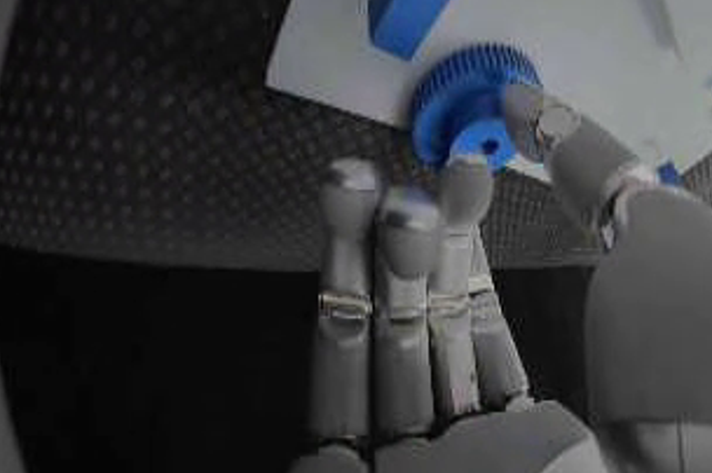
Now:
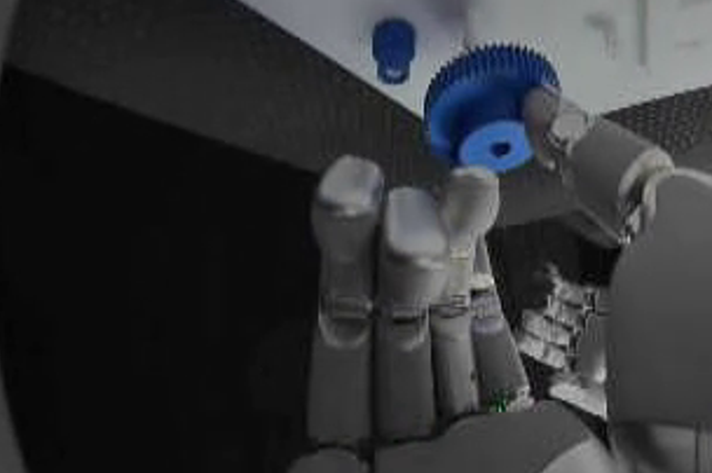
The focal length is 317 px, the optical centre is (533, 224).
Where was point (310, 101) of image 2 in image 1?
[536, 220]
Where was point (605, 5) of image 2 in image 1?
out of view
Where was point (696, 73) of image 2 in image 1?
out of view
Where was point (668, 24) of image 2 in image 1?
out of view
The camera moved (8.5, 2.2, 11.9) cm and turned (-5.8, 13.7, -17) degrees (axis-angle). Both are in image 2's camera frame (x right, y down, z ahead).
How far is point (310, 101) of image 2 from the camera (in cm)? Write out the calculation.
In image 1: (536, 220)
Lens distortion: too large to triangulate
Depth by eye ≈ 17.3 cm
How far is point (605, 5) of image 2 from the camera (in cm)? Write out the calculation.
In image 1: out of view, so can't triangulate
Depth by eye ≈ 14.6 cm
